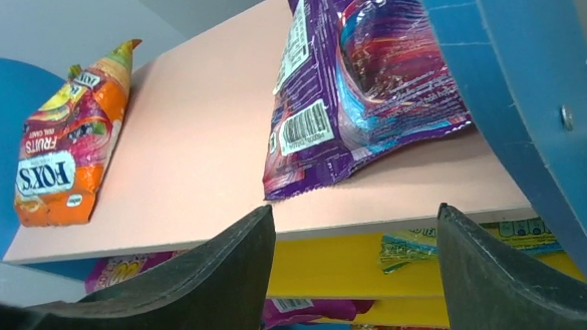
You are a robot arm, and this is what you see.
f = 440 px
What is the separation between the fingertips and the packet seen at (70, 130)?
around 328 mm
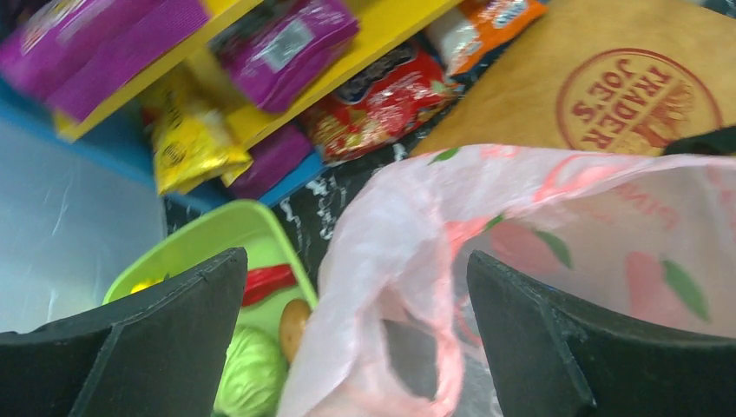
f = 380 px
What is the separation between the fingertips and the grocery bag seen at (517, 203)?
around 196 mm
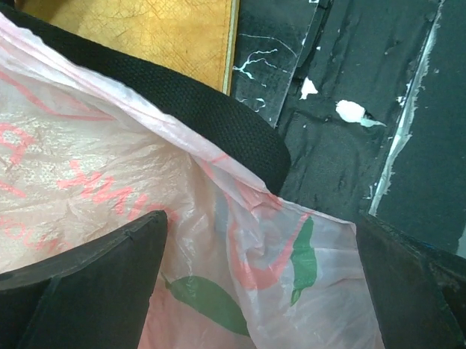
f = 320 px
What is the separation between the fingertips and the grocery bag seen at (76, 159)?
around 99 mm
